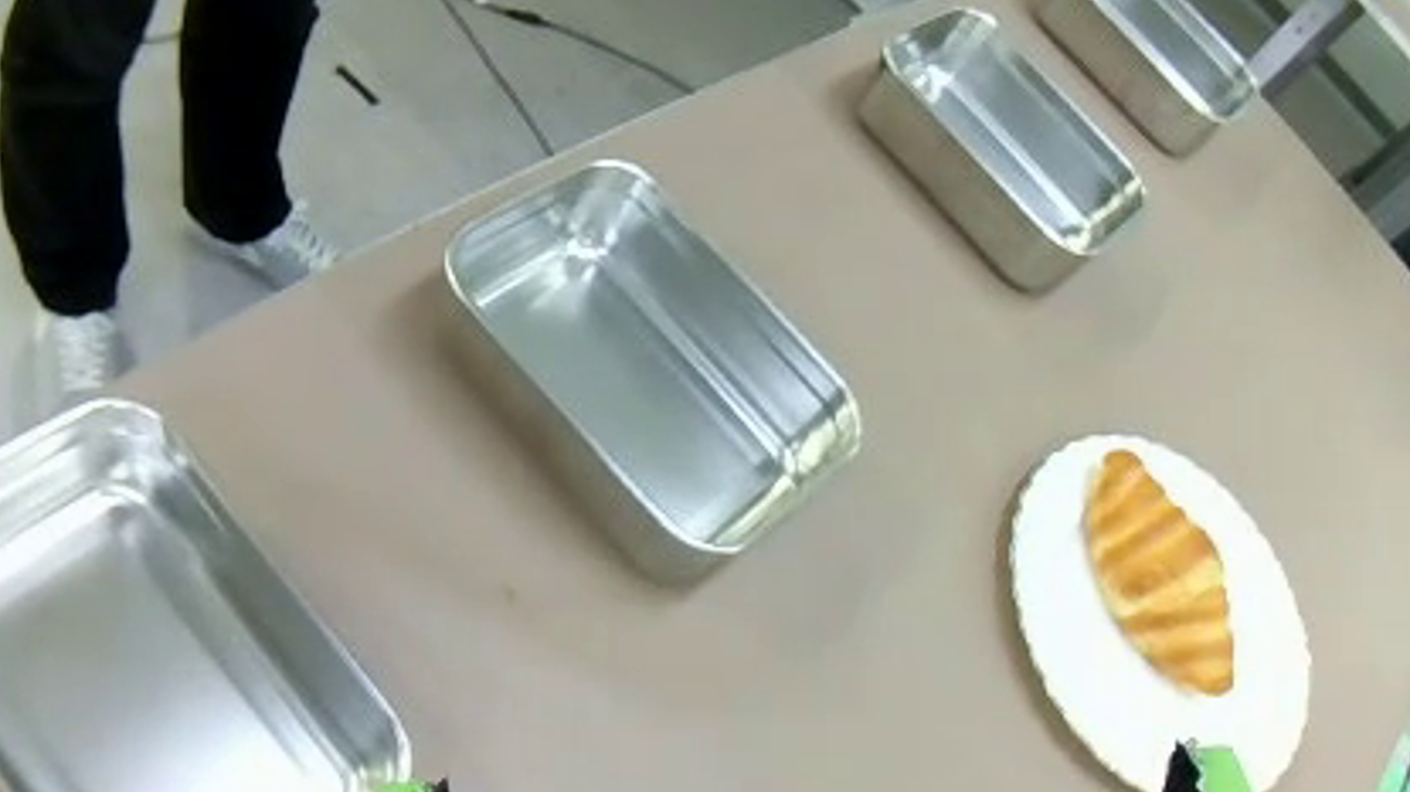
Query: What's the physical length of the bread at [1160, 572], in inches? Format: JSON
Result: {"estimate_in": 5.8}
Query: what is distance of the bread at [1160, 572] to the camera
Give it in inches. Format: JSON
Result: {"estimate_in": 25.3}
